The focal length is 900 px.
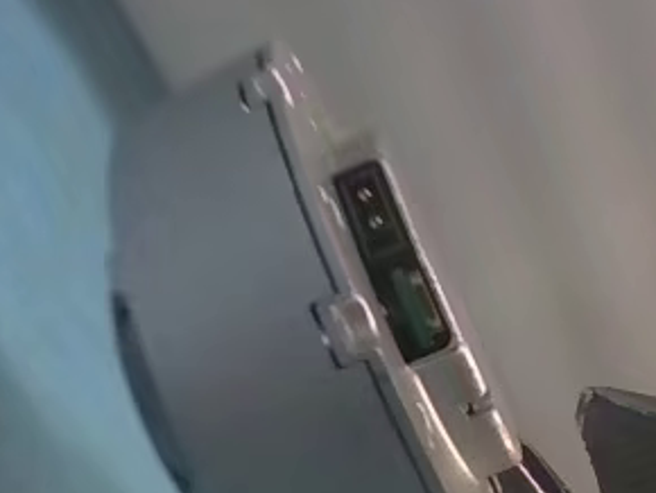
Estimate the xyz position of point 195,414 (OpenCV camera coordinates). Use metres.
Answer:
(-0.016, 0.020, 0.104)

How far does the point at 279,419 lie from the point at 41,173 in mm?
231

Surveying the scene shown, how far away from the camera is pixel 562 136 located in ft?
2.082

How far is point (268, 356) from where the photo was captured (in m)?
0.103

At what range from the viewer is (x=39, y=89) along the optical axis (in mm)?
346

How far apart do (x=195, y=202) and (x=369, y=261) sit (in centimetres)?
2.4

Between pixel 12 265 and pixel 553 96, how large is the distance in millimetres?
445

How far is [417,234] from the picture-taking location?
0.107m

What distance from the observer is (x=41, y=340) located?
24.8cm

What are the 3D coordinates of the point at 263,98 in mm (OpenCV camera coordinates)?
(-9, -19, 119)

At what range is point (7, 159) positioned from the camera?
0.284 metres

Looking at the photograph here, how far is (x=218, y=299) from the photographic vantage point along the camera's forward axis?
10.5 centimetres

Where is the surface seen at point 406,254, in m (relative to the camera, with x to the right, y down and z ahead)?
(0.009, 0.001, 0.106)

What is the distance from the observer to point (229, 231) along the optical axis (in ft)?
0.356

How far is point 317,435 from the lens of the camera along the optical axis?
0.103 m

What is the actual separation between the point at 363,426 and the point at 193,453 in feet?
0.068
